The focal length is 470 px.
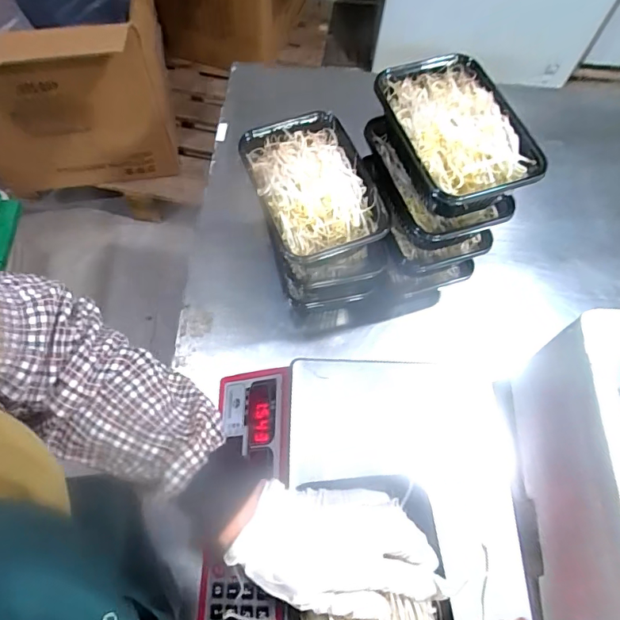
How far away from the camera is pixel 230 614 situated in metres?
0.45

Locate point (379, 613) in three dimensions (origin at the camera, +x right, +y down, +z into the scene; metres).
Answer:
(0.048, 0.211, 0.329)

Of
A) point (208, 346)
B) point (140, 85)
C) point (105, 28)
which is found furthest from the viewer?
point (140, 85)

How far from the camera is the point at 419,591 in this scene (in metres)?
0.34

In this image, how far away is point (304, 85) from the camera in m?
0.82

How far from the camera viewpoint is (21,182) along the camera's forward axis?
148.3 centimetres

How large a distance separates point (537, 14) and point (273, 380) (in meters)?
1.90

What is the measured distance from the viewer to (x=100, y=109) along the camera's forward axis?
4.210 feet

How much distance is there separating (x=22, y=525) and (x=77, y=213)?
1648 mm

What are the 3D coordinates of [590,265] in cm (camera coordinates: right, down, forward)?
(43.9, -7.0, 74.0)

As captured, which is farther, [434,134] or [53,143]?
[53,143]

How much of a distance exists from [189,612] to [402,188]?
19.94 inches

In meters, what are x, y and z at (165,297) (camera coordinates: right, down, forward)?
(-0.473, -0.040, 1.545)

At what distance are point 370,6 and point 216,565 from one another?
8.175 ft

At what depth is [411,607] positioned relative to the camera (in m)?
0.34

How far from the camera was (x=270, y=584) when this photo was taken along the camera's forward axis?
0.33 metres

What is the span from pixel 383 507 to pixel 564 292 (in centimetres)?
51.1

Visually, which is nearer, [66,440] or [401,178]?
[66,440]

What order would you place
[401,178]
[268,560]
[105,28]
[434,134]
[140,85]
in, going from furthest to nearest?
[140,85] → [105,28] → [401,178] → [434,134] → [268,560]

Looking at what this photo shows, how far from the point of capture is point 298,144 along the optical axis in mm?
540

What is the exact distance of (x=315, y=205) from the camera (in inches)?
19.61

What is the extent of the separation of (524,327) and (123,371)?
56.9 centimetres
